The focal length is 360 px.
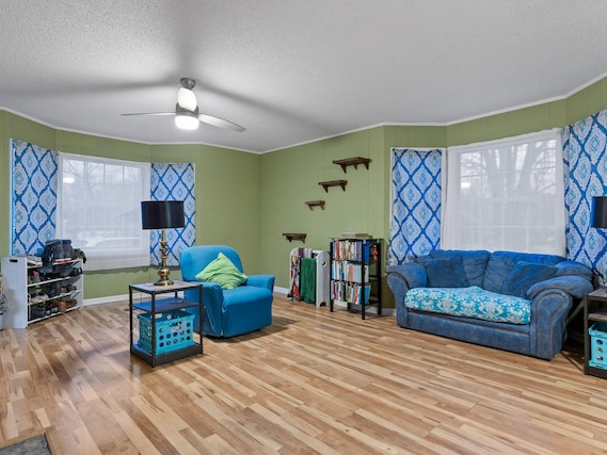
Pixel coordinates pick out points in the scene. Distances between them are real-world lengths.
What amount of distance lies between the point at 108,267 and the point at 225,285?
259cm

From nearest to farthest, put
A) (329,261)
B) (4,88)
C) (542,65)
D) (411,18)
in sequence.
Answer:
(411,18)
(542,65)
(4,88)
(329,261)

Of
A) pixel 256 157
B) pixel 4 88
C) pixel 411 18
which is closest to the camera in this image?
pixel 411 18

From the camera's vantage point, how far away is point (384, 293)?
15.9 feet

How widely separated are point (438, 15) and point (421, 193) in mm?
2747

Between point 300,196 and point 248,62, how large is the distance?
322 centimetres

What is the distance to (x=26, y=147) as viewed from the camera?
465cm

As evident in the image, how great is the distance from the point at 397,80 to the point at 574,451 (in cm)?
310

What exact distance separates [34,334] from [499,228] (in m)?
5.44

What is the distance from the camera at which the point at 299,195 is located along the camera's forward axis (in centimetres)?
616

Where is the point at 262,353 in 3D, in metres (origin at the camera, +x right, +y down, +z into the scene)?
(-0.38, 1.17, 3.34)

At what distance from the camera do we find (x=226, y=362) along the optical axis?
3.12 m

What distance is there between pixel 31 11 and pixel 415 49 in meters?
2.70

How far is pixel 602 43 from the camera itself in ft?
9.00

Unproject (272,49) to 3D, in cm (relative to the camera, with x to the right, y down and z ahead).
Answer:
(-24, -141, 285)

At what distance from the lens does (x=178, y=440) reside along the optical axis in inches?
78.4

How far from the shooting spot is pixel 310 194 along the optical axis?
5.96m

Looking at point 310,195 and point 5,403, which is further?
point 310,195

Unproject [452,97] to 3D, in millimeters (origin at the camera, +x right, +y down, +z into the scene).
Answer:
(1634, -1423, 3902)

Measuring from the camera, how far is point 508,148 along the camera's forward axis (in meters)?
4.27

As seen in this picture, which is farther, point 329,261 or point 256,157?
point 256,157

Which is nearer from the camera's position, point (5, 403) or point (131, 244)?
point (5, 403)

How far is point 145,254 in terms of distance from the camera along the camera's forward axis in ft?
19.4
